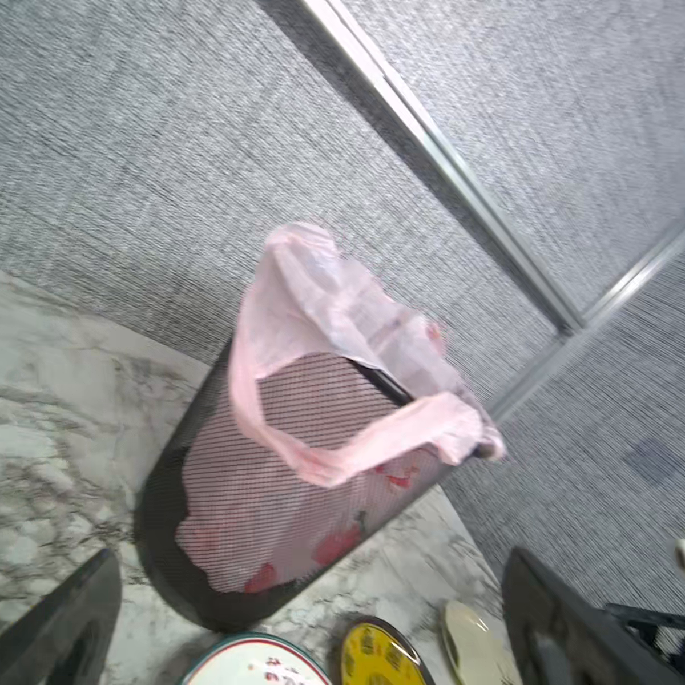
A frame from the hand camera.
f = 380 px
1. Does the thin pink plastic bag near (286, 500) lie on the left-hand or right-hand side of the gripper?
Left.
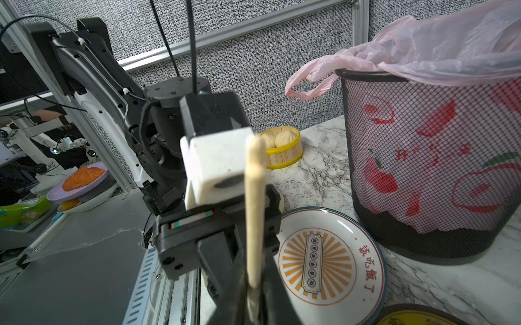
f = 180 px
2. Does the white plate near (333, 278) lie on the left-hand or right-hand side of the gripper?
Right.
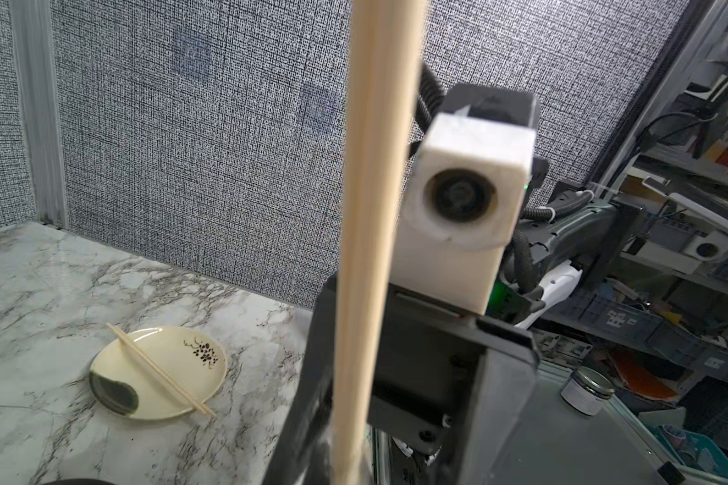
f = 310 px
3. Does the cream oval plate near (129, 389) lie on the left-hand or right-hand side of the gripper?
Left.
